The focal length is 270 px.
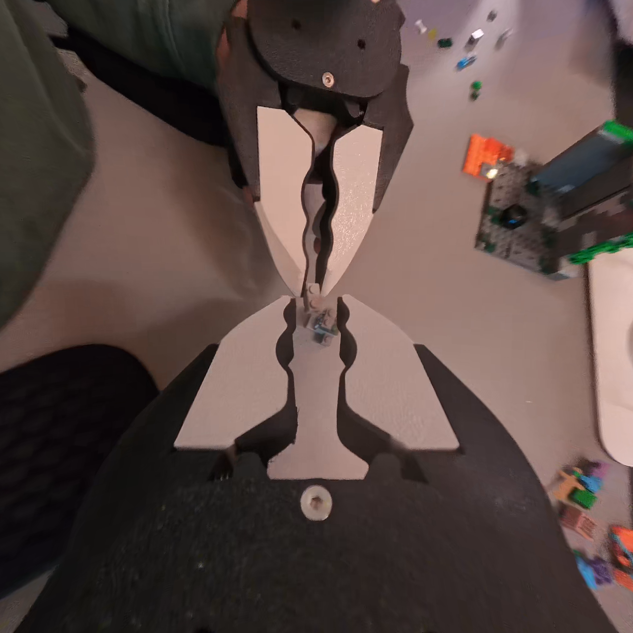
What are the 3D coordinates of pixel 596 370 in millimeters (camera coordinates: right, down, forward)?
(274, 53, 260)

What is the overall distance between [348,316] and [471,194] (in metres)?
0.259

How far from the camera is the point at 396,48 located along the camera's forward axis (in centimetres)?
12.7

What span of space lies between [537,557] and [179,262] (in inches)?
9.76

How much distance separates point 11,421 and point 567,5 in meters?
0.742

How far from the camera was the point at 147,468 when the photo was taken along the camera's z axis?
5.8cm

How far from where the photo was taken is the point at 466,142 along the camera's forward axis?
0.290 metres

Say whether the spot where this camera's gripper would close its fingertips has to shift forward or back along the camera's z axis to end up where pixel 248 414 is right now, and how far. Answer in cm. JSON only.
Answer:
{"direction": "back", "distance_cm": 7.4}

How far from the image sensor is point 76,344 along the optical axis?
199 millimetres

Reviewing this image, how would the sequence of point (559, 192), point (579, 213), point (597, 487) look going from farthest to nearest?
point (559, 192), point (579, 213), point (597, 487)

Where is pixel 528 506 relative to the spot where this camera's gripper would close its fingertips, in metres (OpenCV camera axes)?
(0.042, 0.046, -0.092)

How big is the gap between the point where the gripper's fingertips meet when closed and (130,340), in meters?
0.159

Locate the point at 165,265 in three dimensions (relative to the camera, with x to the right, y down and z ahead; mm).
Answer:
(-125, -42, 219)

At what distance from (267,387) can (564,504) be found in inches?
12.47

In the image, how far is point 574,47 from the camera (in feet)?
1.126

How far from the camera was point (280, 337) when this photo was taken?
98 mm

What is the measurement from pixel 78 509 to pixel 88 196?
0.754 ft

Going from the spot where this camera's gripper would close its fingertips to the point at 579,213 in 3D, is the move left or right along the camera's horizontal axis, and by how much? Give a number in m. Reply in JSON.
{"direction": "right", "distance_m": 0.258}

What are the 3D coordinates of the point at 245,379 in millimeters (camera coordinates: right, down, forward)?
(-21, 19, 80)

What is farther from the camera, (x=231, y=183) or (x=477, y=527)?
(x=231, y=183)

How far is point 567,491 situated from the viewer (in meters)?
0.228

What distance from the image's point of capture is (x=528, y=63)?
1.067 feet

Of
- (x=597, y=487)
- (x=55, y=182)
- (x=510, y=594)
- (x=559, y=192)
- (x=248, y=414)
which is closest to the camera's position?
(x=510, y=594)

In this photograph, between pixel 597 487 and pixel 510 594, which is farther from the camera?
pixel 597 487

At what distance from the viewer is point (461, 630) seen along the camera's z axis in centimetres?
3.7

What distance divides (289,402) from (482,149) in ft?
1.147
